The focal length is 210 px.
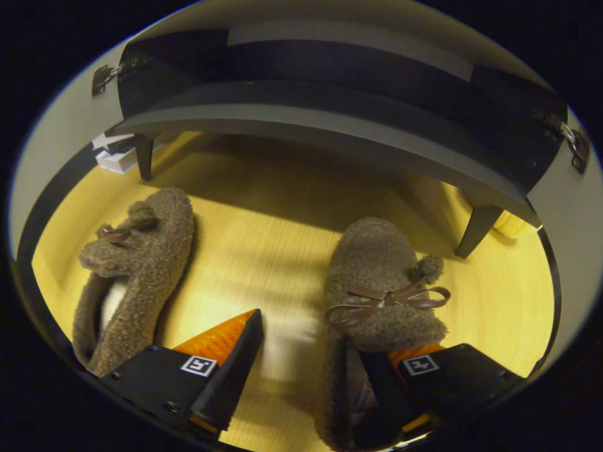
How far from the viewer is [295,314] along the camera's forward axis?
0.15 metres

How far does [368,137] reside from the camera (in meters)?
0.11

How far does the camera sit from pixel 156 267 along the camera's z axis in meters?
0.12

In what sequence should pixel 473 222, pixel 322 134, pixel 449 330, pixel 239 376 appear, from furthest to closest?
1. pixel 473 222
2. pixel 449 330
3. pixel 322 134
4. pixel 239 376

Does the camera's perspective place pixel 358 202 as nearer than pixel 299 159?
Yes

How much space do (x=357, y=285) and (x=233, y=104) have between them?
0.19 m

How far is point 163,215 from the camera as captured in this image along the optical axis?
14.0 cm

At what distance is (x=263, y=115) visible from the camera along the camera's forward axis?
0.394 ft

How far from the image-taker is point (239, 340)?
0.310 feet

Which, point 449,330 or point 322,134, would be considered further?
point 449,330

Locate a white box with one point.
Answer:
(115, 159)

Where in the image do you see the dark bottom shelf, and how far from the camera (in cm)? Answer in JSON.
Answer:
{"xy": [313, 122], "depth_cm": 11.6}

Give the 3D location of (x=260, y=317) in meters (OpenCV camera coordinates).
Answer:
(-0.032, 0.079, 0.135)

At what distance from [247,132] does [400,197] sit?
0.22 metres

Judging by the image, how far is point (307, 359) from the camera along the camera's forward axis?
123 millimetres

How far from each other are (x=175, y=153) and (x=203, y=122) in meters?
0.22

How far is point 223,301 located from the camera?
0.15 metres

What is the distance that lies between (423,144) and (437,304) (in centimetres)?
12.5

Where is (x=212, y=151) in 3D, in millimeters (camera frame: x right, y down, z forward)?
(-147, -140, 287)
